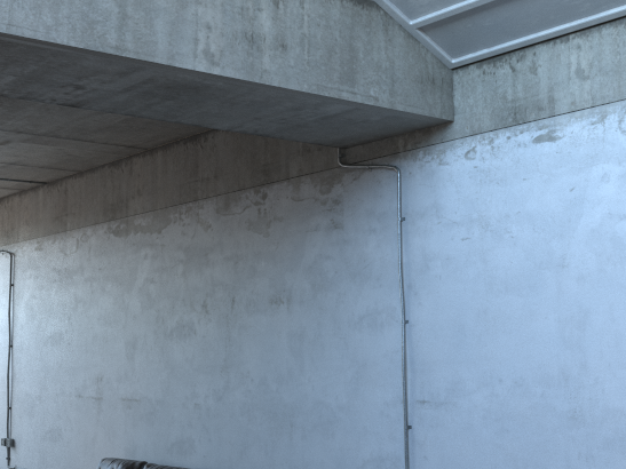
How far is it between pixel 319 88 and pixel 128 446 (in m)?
4.98

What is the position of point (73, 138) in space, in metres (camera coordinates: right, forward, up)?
(-2.13, 9.14, 0.85)

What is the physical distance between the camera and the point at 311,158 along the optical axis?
7.74 metres

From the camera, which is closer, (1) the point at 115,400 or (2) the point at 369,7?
(2) the point at 369,7

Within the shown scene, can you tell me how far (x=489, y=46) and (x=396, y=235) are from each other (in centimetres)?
145

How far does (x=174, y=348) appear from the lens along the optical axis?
29.8 ft

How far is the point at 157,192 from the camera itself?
9.48m

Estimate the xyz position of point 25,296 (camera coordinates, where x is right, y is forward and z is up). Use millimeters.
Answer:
(-3226, 11561, -700)

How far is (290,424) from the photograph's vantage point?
305 inches

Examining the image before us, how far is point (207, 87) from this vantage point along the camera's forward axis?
569 cm

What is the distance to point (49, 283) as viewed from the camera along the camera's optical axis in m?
11.1

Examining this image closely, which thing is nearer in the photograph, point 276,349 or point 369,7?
point 369,7

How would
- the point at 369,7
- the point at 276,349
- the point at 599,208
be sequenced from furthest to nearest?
the point at 276,349, the point at 369,7, the point at 599,208

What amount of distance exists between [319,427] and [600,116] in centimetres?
315

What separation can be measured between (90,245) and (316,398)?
12.6 ft

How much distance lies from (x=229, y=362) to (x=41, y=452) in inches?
143

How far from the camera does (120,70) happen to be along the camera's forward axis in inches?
210

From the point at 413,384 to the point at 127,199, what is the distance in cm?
421

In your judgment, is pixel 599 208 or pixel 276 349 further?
pixel 276 349

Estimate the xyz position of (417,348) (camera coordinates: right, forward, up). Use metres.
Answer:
(0.69, 6.75, -0.76)

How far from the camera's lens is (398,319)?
22.6 feet

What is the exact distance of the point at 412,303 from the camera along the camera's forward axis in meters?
6.80

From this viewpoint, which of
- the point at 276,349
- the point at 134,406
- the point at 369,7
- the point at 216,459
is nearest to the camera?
the point at 369,7
